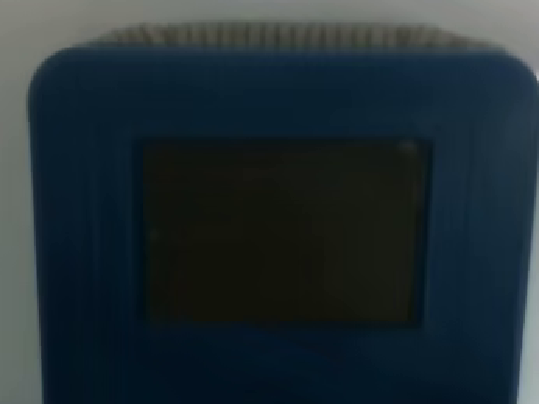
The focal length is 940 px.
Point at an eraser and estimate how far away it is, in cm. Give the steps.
Pixel: (281, 390)
Endpoints: (41, 348), (519, 348)
Span in the image = 519 − 41 = 478 px
Actual span ≈ 5.3 cm
Distance = focal length × actual span ÷ span in the image = 940 × 5.3 ÷ 478 = 10.4 cm
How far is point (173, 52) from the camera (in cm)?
9.8
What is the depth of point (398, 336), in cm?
10.3
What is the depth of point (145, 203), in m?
0.101
